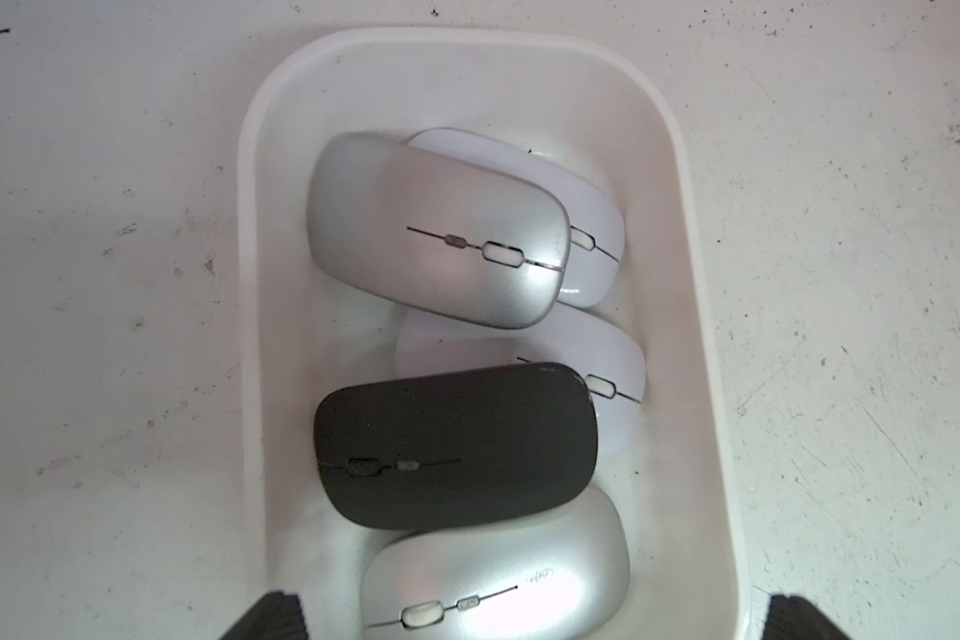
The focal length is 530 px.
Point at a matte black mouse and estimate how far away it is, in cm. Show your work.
Pixel: (463, 448)
Edge pixels: (319, 467), (597, 431)
Size in the image = √((597 − 319)² + (467 − 431)²) = 280 px
True size ≈ 11.0 cm
Depth = focal length × true size ÷ size in the image = 530 × 11.0 ÷ 280 = 20.8 cm
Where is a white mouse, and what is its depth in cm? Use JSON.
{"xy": [594, 215], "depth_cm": 24.2}
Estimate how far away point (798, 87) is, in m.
0.307
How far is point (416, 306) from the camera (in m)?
0.211
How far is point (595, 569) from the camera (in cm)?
22.0
